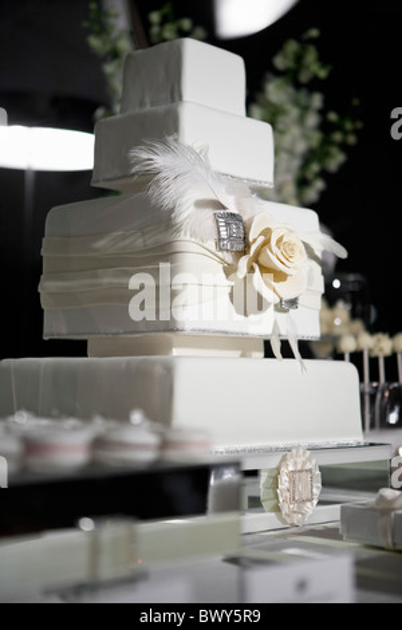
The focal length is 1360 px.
With the white fondant cake near 158,276 as zero, what's the depth of the surface at 387,144?
3.3 ft

What's the length of the vector from the white fondant cake near 158,276 to the white flower arrangement near 302,123?
3.2 ft

Is the sugar rose near 275,260 less than 14 ft from the camera?
yes

Checking: how far is the white feather near 182,184 from my camera right now?
5.9 ft

